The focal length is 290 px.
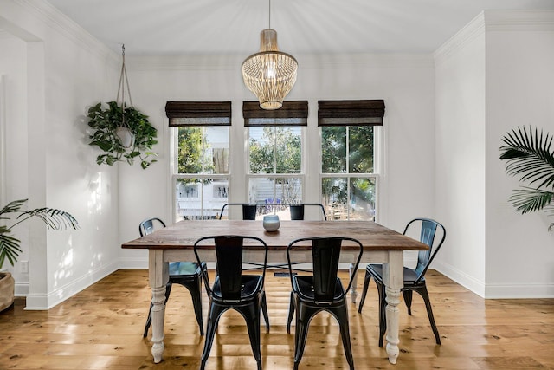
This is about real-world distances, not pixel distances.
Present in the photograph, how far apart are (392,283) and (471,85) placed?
2495 mm

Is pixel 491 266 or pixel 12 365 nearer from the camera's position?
pixel 12 365

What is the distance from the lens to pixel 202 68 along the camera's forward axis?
3.84 m

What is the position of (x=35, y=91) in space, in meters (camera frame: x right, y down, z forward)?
(-2.23, -0.86, 2.68)

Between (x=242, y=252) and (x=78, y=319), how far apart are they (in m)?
1.79

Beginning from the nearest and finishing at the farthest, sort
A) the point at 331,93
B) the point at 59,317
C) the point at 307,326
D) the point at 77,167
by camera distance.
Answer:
1. the point at 307,326
2. the point at 59,317
3. the point at 77,167
4. the point at 331,93

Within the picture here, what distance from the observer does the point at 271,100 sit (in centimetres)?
229

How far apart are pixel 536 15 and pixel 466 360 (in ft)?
10.7

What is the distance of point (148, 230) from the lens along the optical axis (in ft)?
8.09

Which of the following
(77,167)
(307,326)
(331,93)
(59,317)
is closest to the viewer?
(307,326)

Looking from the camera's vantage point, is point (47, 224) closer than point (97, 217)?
Yes

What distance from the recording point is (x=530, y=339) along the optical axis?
7.21ft

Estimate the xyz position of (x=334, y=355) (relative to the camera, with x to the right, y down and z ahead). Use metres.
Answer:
(0.40, 1.17, 2.00)

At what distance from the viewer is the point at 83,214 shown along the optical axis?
3.21m

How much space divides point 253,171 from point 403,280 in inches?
92.7

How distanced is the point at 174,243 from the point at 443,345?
207 centimetres

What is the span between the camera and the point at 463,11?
9.38ft

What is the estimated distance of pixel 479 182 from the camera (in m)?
3.01

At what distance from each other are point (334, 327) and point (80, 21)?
3.83 m

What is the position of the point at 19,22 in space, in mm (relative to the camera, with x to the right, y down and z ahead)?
(-2183, -1372, 2469)

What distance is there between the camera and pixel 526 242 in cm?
293

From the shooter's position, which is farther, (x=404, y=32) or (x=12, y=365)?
(x=404, y=32)

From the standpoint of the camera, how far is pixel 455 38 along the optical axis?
3.32m
